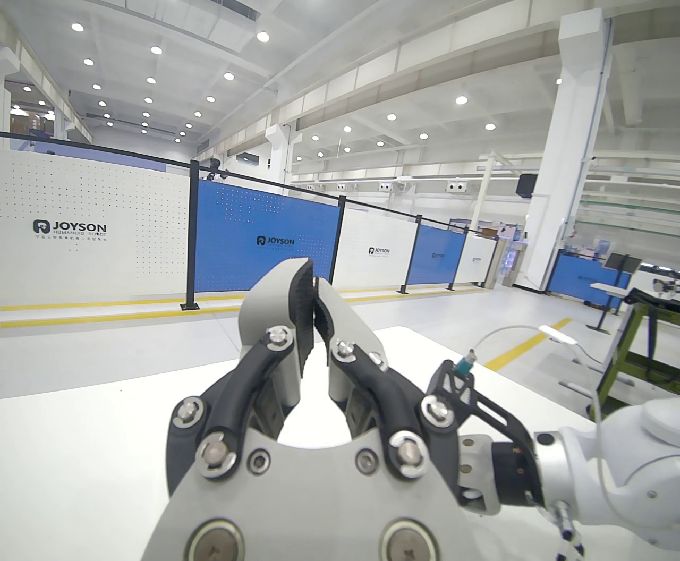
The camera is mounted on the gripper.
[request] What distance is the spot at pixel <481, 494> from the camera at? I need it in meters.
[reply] 0.221 m
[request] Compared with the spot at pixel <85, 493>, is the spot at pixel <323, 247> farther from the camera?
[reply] yes
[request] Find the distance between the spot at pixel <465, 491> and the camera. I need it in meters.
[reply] 0.229 m
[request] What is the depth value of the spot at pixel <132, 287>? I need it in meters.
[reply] 1.870 m
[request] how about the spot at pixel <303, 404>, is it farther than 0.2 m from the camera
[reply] yes
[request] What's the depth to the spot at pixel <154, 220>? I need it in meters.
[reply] 1.821 m
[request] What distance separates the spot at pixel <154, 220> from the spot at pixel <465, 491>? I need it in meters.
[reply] 2.196 m
